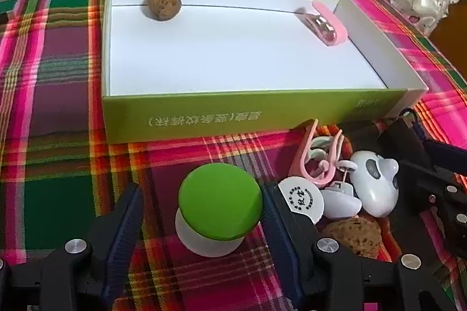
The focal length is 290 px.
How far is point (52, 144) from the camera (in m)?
0.142
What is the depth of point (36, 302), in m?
0.061
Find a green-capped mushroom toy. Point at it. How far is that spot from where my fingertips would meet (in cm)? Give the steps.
Where the fingertips would meet: pixel (199, 191), depth ≈ 13.1 cm
Green-capped mushroom toy: pixel (220, 212), depth ≈ 10.5 cm
Forward = object depth - fingertip depth = 10.5 - 13.1 = -2.6 cm
Right of the fingertips ≈ 0.8 cm
Down from the fingertips ≈ 0.2 cm
Distance = √(forward² + right² + down²) = √((-2.6)² + 0.8² + 0.2²) = 2.7 cm
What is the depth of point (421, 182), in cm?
13.7
